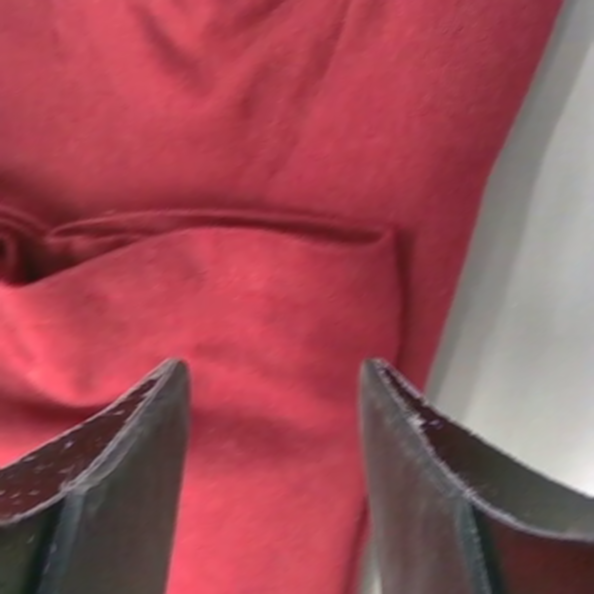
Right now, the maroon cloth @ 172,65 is nine centimetres from the gripper tips.
